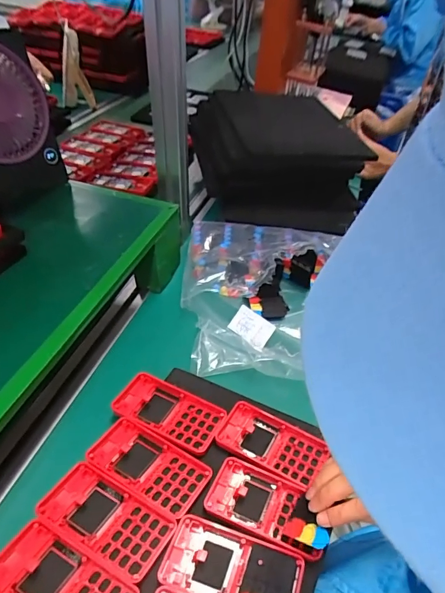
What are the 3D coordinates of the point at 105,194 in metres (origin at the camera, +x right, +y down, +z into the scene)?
(-0.179, -0.153, 0.673)

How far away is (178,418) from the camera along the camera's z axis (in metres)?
0.444

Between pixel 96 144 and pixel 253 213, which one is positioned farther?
pixel 96 144

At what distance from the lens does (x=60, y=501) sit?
0.366m

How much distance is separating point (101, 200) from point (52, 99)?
714mm

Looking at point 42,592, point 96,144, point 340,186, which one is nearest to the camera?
point 42,592

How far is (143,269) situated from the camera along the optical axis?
0.617m

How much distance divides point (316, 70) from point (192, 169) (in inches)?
20.83

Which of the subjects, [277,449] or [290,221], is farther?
[290,221]

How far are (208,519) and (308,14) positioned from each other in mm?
1258

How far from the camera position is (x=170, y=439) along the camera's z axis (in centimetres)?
41.5

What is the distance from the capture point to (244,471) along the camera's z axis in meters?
0.391

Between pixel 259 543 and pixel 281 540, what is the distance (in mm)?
22

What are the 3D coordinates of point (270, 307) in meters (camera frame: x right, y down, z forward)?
(0.079, 0.021, 0.614)

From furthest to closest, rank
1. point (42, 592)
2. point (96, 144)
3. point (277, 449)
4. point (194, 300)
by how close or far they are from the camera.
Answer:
1. point (96, 144)
2. point (194, 300)
3. point (277, 449)
4. point (42, 592)

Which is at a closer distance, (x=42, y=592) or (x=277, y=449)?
(x=42, y=592)

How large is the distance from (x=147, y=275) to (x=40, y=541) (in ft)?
1.267

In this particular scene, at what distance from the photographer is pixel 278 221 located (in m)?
0.808

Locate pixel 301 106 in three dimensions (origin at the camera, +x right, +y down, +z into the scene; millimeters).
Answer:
(217, -487, 1114)

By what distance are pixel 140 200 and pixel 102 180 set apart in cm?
31.3

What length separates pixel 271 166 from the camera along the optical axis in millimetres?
734

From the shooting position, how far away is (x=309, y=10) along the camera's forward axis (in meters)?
1.136

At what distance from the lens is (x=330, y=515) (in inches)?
12.24
